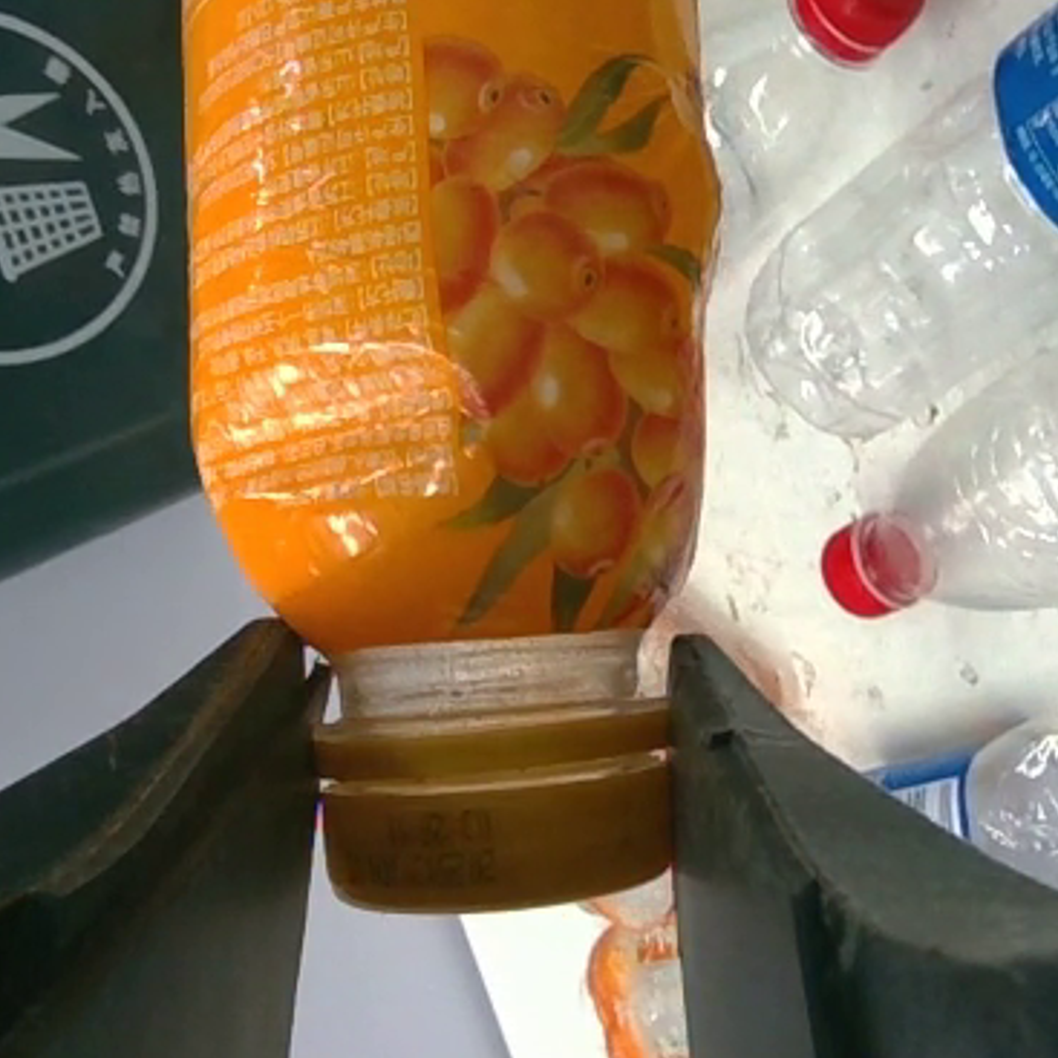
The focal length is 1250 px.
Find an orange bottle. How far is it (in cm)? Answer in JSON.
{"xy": [442, 30], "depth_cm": 12.1}
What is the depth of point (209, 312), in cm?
13.3
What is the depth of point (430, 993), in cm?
82.6
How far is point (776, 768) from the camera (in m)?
0.098
